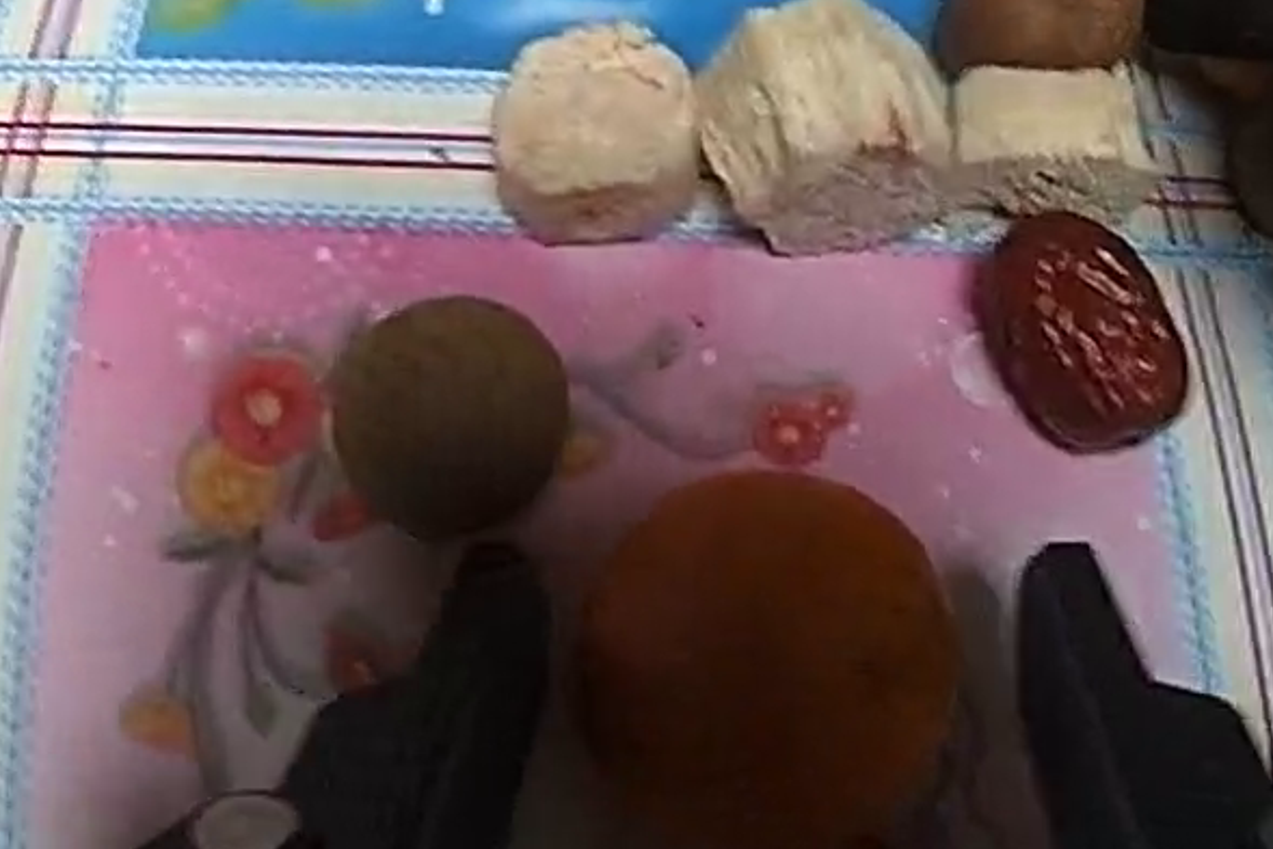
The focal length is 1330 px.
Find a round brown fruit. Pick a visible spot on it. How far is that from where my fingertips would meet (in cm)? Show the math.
Where the fingertips would meet: at (769, 595), depth: about 13.1 cm
Round brown fruit: at (768, 636), depth: about 10.1 cm
Ahead = object depth - fingertip depth = 10.1 - 13.1 = -3.0 cm
Right of the fingertips: about 0.0 cm
Down from the fingertips: about -0.4 cm
Straight-line distance = sqrt(ahead^2 + right^2 + down^2) = sqrt((-3.0)^2 + 0.0^2 + (-0.4)^2) = 3.0 cm
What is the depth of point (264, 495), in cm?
12.3
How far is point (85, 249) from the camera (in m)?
0.131
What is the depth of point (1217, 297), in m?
0.160
